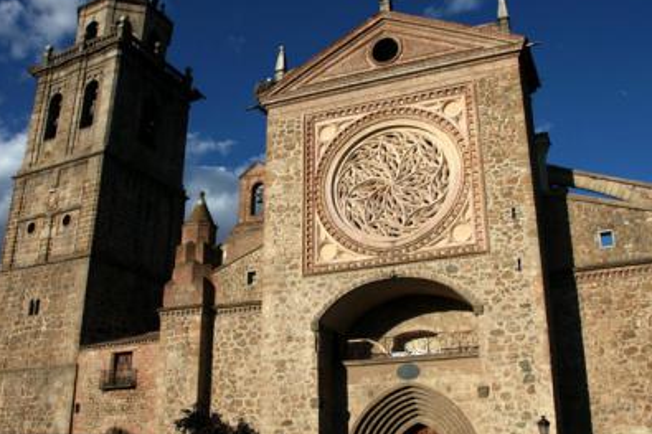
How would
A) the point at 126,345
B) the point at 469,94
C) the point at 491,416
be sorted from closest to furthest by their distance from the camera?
the point at 491,416 → the point at 469,94 → the point at 126,345

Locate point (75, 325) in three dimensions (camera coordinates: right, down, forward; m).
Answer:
(-8.83, 3.84, 26.72)

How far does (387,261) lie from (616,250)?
583cm

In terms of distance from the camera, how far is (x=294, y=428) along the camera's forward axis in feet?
63.5

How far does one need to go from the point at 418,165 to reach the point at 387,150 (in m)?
1.16

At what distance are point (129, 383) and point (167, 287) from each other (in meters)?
3.39

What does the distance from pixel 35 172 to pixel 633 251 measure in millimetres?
23575

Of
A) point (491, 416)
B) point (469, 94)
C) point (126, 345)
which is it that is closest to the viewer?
point (491, 416)

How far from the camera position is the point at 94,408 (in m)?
24.6

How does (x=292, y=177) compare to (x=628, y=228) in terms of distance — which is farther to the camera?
(x=292, y=177)

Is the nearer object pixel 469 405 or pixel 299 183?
pixel 469 405

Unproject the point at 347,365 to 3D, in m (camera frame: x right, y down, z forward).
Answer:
(0.59, 4.05, 20.56)

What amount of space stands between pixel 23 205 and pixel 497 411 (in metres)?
21.8

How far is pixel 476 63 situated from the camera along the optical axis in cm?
2121

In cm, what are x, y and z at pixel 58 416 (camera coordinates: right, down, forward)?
(-888, 663, 2521)

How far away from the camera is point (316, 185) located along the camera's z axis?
2207 cm

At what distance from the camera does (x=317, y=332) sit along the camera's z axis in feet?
66.1

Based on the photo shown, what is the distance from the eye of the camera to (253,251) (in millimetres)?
23146

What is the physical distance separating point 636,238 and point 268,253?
9882 millimetres

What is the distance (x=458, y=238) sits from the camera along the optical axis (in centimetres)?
1973

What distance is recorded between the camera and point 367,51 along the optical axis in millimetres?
22999

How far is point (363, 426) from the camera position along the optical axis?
1986 cm

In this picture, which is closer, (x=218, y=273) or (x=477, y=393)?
(x=477, y=393)
